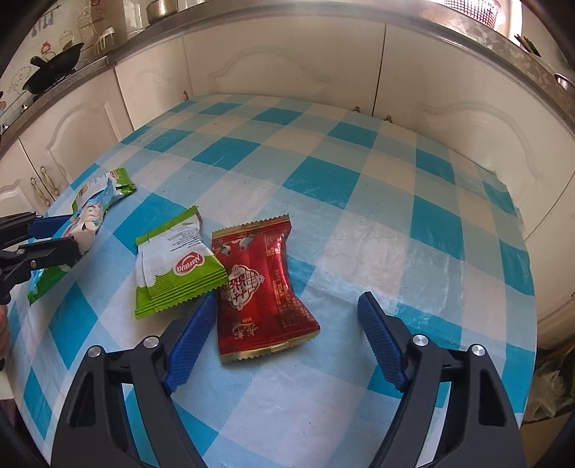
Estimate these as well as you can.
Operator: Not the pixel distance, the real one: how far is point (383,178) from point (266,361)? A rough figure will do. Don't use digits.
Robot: One hundred eighty-six millimetres.
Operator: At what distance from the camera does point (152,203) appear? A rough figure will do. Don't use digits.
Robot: One hundred seventy-two millimetres.
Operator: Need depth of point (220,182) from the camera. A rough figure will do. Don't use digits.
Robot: One hundred eighty-seven millimetres.
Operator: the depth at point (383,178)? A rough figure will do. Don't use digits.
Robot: One hundred ninety-six millimetres.
